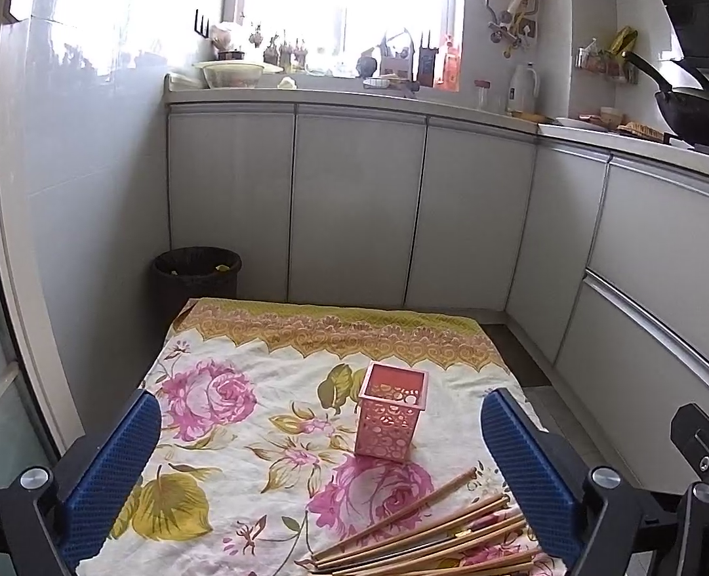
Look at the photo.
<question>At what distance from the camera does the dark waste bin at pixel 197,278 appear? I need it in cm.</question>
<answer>Depth: 97.4 cm.</answer>
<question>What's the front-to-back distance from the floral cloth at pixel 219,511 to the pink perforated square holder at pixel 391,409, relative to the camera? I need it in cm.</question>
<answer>Around 7.6 cm deeper.</answer>
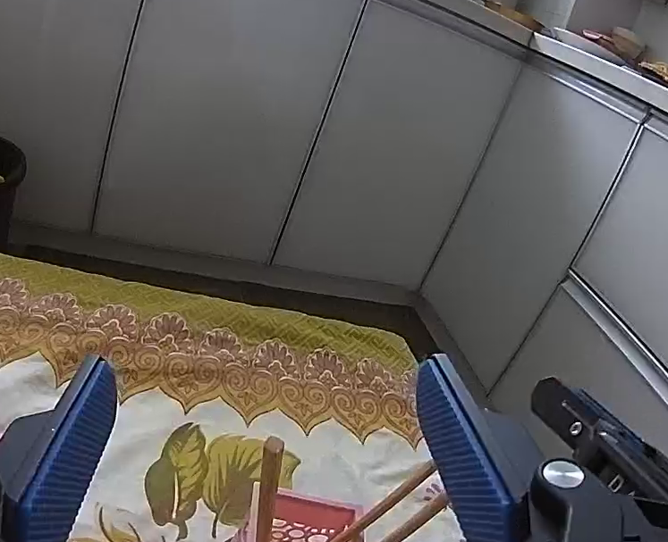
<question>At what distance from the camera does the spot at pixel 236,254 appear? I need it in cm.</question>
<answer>Depth: 120.9 cm.</answer>
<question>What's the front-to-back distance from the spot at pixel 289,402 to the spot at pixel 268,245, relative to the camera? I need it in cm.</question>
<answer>Around 65.9 cm deeper.</answer>
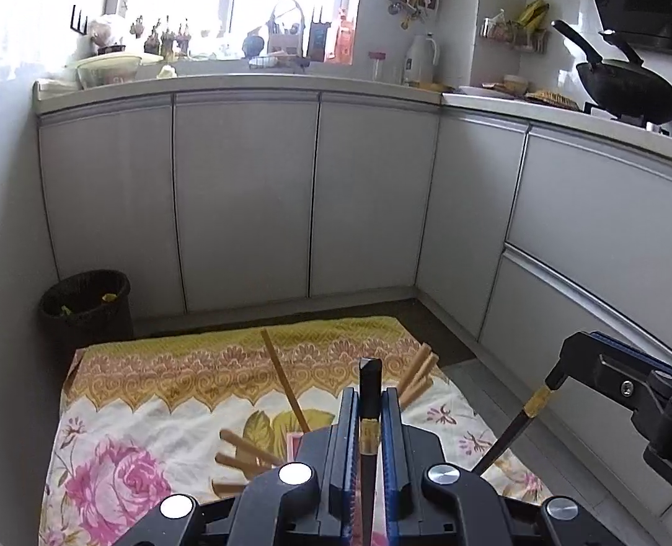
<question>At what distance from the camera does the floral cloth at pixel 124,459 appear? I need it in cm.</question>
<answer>Depth: 39.2 cm.</answer>
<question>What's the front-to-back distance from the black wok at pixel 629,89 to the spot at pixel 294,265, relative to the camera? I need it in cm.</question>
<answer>Around 55.1 cm deeper.</answer>
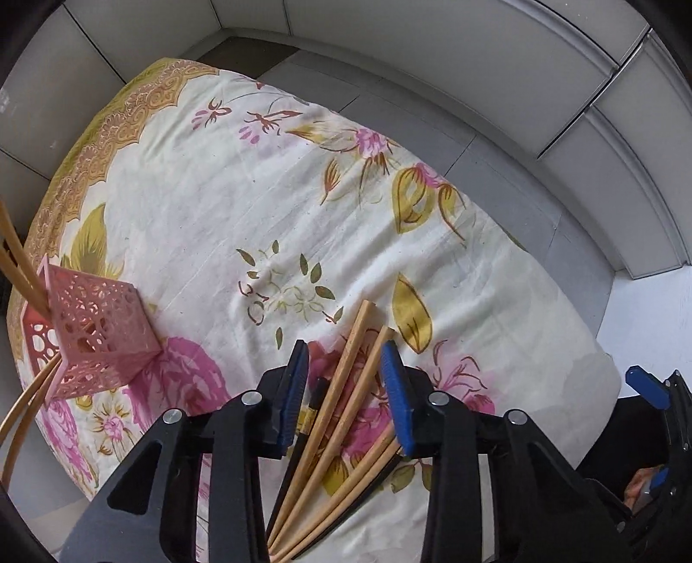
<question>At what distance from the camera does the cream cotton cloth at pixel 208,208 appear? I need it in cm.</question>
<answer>Depth: 18.8 cm.</answer>
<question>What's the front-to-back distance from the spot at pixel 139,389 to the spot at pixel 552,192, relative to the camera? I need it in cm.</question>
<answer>Around 32.6 cm deeper.</answer>
